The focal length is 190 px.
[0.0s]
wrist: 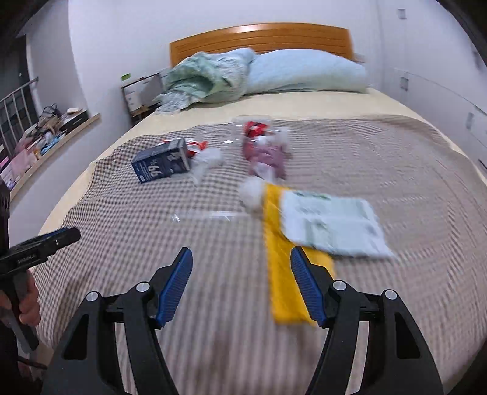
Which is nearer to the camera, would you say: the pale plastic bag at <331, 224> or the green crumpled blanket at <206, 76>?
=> pale plastic bag
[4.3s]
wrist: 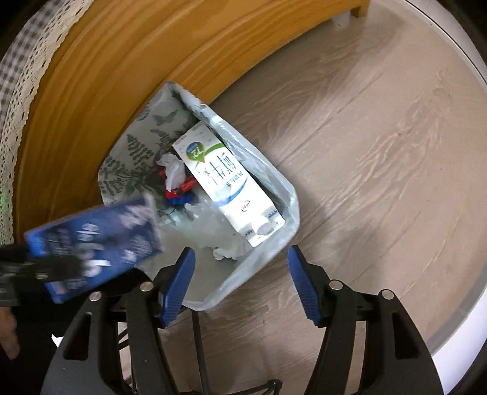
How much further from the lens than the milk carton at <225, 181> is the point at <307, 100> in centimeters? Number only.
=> 4.9
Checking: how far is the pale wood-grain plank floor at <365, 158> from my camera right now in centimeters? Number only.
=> 29.7
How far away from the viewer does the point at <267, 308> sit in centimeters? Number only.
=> 33.9
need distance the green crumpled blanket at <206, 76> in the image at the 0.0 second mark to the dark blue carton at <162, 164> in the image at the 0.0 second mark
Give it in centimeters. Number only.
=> 68.2
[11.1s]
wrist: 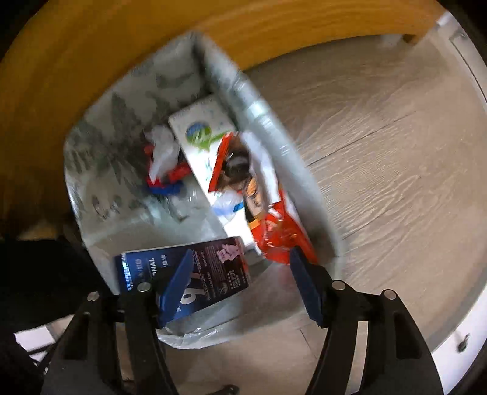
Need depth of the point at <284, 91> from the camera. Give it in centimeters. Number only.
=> 27.3
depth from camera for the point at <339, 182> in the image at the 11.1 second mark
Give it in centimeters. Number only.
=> 26.8
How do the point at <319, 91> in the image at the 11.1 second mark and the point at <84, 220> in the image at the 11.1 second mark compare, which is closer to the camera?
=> point at <84, 220> in the image at the 11.1 second mark
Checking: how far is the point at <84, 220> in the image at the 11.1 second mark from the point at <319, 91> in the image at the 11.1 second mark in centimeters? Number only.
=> 37.8
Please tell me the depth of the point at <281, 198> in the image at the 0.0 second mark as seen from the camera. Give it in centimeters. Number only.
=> 29.2
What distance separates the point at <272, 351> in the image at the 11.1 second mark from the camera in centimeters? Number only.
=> 29.4
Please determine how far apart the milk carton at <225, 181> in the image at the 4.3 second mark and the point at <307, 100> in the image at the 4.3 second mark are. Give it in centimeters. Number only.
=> 24.4
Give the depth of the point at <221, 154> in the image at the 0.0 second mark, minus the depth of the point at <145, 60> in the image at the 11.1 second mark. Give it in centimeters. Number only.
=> 30.9
